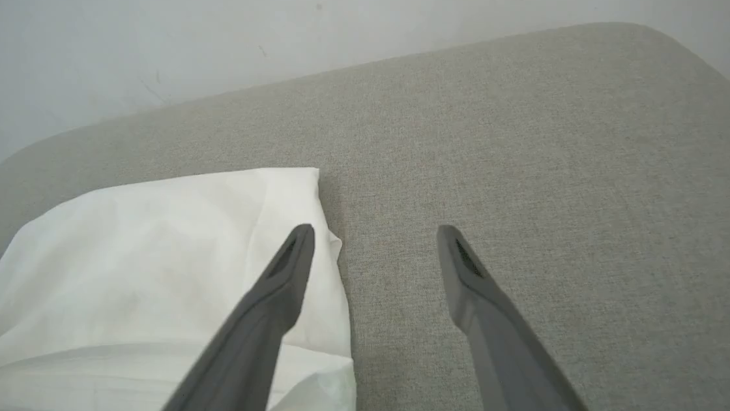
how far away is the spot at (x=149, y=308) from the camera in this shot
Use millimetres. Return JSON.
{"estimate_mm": 222}
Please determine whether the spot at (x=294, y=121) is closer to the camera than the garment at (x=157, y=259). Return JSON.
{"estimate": false}
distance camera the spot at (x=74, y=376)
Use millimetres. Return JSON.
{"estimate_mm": 218}
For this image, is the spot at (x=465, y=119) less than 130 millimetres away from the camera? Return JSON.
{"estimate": false}
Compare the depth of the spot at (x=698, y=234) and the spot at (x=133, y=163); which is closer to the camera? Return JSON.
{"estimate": "spot at (x=698, y=234)"}
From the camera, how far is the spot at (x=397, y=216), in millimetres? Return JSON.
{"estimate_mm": 234}
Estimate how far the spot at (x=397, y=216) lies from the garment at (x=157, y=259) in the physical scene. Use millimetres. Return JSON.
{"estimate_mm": 182}
